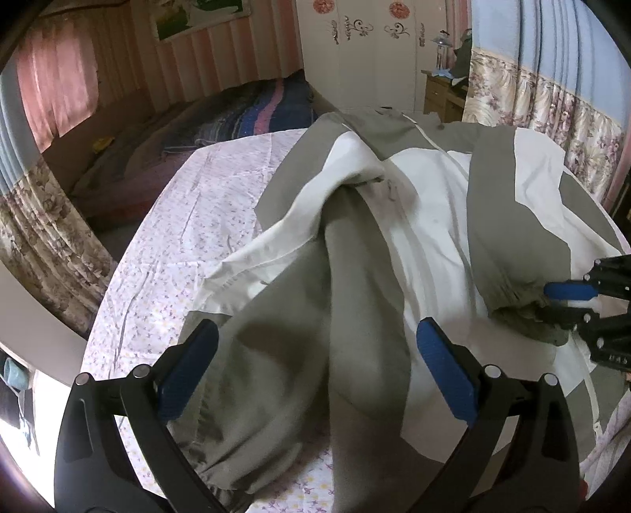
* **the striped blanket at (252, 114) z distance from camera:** 127.7 cm
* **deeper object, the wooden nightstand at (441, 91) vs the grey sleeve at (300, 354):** The wooden nightstand
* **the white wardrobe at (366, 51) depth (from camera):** 178.8 cm
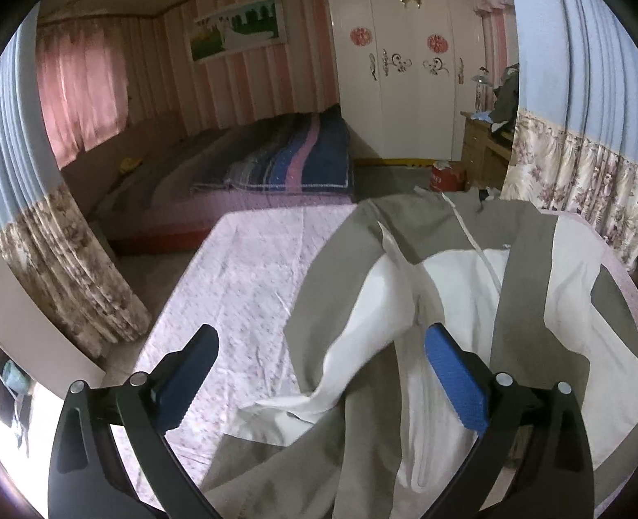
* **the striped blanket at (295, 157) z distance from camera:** 139.0 cm
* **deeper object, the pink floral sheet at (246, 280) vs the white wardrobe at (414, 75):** The white wardrobe
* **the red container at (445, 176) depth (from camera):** 179.8 cm
